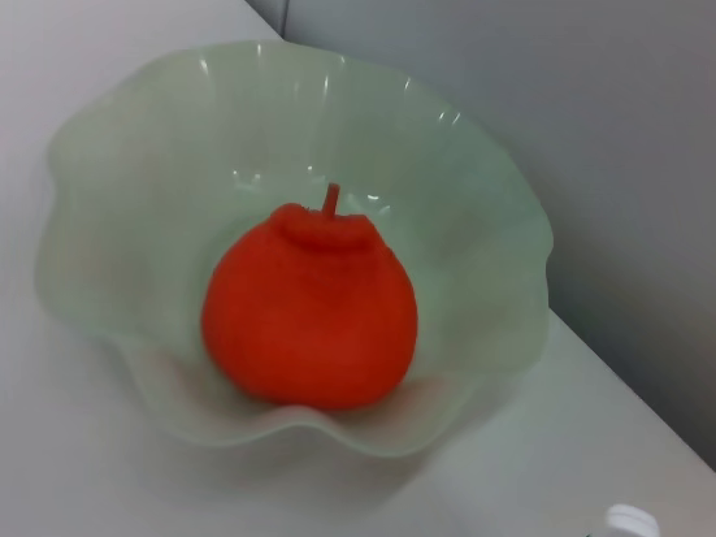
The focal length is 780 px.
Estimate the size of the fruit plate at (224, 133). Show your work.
True size: about 20.9 cm
Edges: (44, 231), (545, 261)
Size in the image = sqrt((545 - 44)^2 + (261 - 231)^2) = 502 px
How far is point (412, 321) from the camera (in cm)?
33.2
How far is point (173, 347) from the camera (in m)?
0.332
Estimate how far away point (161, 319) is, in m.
0.340
